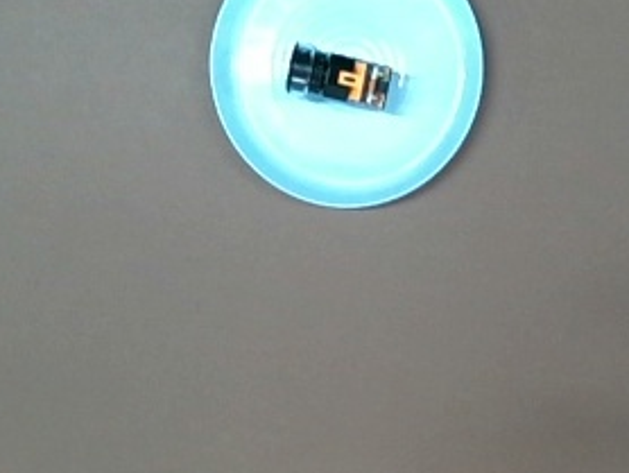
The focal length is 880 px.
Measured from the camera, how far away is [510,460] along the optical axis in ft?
2.061

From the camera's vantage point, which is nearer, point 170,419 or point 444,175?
point 444,175

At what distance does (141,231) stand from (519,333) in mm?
283

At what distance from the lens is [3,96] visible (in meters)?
0.669

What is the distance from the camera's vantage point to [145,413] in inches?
26.60

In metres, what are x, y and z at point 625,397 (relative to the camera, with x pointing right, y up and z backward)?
(0.226, -0.116, -0.608)

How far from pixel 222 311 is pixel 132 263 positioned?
74 millimetres

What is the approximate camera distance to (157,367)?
0.670 metres

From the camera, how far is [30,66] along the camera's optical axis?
26.12 inches

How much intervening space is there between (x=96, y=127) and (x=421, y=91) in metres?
0.234

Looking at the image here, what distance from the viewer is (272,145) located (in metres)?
0.630

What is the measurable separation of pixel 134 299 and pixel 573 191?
32.8 cm

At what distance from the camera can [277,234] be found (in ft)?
2.110

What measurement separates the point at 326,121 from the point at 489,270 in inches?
6.08

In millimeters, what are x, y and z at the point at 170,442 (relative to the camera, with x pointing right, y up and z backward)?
(-108, -157, -675)

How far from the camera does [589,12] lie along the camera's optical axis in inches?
23.14

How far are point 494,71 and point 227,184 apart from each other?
20.4 centimetres

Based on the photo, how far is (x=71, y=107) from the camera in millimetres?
661

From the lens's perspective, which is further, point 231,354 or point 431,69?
point 231,354

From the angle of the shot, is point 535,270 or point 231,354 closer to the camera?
point 535,270

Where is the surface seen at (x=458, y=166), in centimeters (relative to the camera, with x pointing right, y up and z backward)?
(10.1, 4.9, -61.4)
